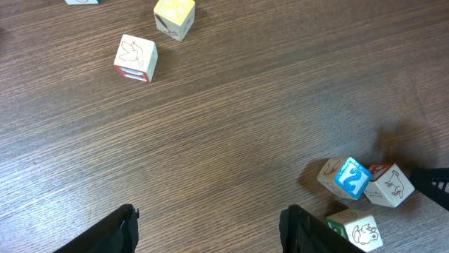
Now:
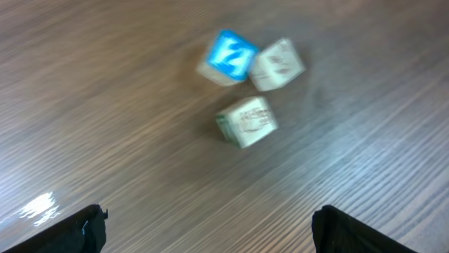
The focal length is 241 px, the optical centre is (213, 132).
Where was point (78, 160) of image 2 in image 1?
[216, 230]
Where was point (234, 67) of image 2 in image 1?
[353, 187]
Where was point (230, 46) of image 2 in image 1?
[352, 171]
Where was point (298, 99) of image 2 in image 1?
[400, 218]
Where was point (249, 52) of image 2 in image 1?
[367, 177]
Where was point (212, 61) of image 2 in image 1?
[336, 180]
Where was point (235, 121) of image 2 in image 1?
[349, 232]
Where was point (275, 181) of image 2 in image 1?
out of view
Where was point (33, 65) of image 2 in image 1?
[205, 155]
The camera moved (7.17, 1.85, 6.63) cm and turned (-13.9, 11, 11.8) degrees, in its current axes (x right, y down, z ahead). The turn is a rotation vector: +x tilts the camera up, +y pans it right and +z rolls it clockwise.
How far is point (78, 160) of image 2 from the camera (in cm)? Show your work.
In image 1: (216, 230)
Lens distortion: small
Corrected for the turn = (216, 230) rotated by (13.9, -11, -11.8) degrees = (184, 170)
Parallax in x = 184 - 78 = 106 px
Pixels from centre = 184 - 213 = -29 px
Depth = (focal length * move right - pixels from centre * move ahead) / parallax = (241 * 7.17 - (-29) * 6.63) / 106 = (1727.97 - (-192.27)) / 106 = 1920.24 / 106 = 18.1 cm
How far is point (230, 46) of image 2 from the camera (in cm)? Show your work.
In image 1: (352, 171)
Lens distortion: small
Corrected for the turn = (352, 171) rotated by (13.9, -11, -11.8) degrees = (295, 89)
Parallax in x = 295 - 230 = 65 px
Pixels from centre = 295 - 213 = 82 px
Depth = (focal length * move right - pixels from centre * move ahead) / parallax = (241 * 7.17 - 82 * 6.63) / 65 = (1727.97 - 543.66) / 65 = 1184.31 / 65 = 18.2 cm
